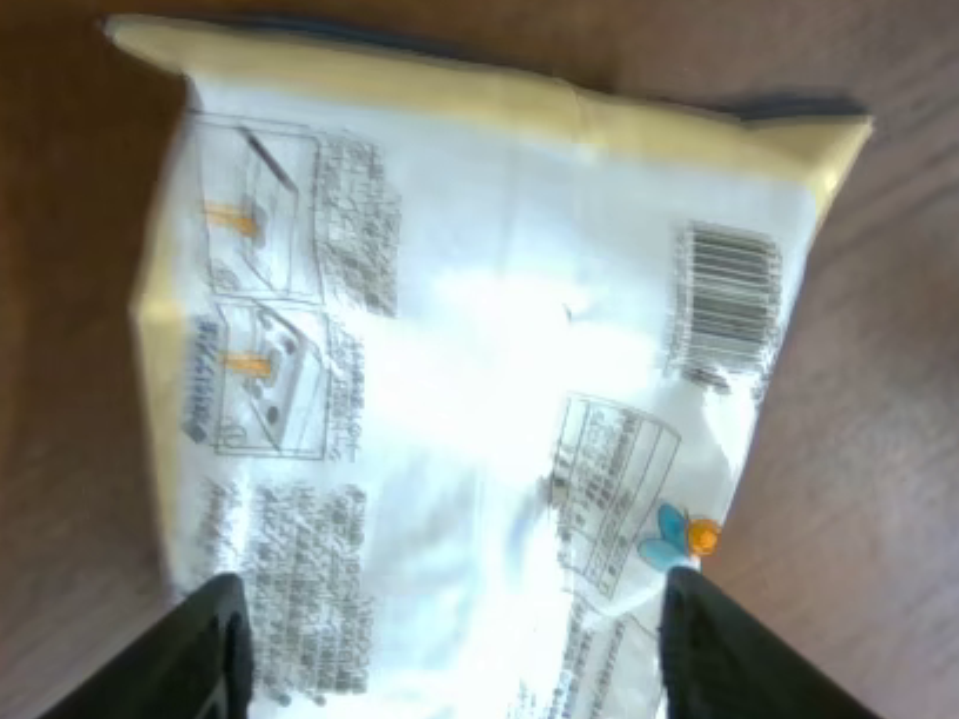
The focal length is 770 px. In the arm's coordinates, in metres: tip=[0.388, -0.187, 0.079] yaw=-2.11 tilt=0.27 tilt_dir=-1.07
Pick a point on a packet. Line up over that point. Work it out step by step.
Packet: pixel (459, 341)
Spot straight below the gripper: (426, 493)
Error right in the image ≈ 0.007 m
Error up in the image ≈ 0.026 m
Image right, in the arm's axes = (cos(yaw), sin(yaw)) = (cos(-2.11), sin(-2.11)) = (-0.513, -0.858)
Image up, in the arm's axes = (-sin(yaw), cos(yaw)) = (0.858, -0.513)
Move = error right × image right + error up × image up = 0.007 × (-0.513, -0.858) + 0.026 × (0.858, -0.513) = (0.019, -0.019) m
Target = tip + move = (0.388, -0.187) + (0.019, -0.019) = (0.407, -0.206) m
Distance to move = √(0.019² + (-0.019)²) = 0.027 m
Lined up to begin with (within 0.02 m)? 0.027 ≥ 0.02, so no
